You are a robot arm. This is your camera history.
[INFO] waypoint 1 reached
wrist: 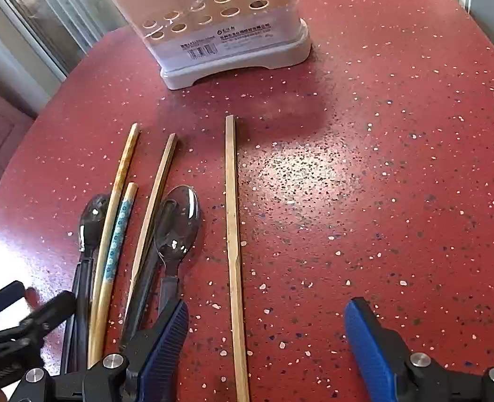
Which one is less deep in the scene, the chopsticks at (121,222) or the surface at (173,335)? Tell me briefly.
Closer: the surface at (173,335)
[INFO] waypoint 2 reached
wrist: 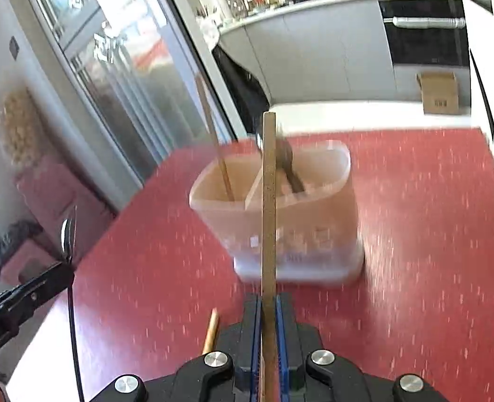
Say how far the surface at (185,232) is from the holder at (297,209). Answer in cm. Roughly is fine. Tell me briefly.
Around 29 centimetres, point to point.
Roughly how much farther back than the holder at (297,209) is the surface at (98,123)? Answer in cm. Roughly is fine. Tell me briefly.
84 centimetres behind.
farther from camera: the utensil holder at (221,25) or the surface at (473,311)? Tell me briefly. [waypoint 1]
The utensil holder at (221,25), by depth.
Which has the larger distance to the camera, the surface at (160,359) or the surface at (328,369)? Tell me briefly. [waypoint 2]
the surface at (160,359)
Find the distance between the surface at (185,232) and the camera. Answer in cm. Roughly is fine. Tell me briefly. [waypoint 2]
About 49 centimetres.
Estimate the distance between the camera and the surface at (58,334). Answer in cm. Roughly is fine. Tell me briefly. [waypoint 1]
Close to 18 centimetres.
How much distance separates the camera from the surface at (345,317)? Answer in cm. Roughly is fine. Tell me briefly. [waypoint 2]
The surface at (345,317) sits about 27 centimetres away.
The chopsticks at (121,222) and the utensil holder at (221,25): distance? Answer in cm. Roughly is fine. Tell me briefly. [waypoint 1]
Straight line: 18 centimetres.
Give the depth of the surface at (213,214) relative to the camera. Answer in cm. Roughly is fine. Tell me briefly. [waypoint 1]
I'd say 19 centimetres.
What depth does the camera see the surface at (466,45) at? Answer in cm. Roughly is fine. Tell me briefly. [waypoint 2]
The camera is 114 centimetres from the surface at (466,45).
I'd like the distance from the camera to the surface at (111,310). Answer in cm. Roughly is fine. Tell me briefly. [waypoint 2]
The surface at (111,310) sits about 41 centimetres away.
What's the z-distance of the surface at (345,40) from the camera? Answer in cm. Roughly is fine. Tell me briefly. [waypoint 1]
It's roughly 25 centimetres from the lens.
